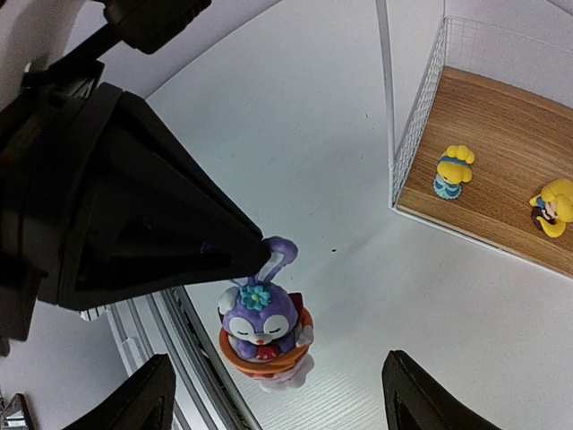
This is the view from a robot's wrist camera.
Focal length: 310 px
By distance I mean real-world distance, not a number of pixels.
Say how far the point at x=451, y=123 is from the point at x=452, y=158.
8.9 cm
Which lies at the greater depth: the point at x=77, y=44 or the point at x=441, y=51?
The point at x=77, y=44
Of the point at x=87, y=115 and the point at x=233, y=229, is the latter farther from the camera? Yes or no?
Yes
Tell me the distance from the viewpoint to the point at x=374, y=65.
34.2 cm
What's the camera's distance to the point at x=452, y=158?
20.7 cm
What's the range from the camera to the point at x=451, y=123?
26.8 cm
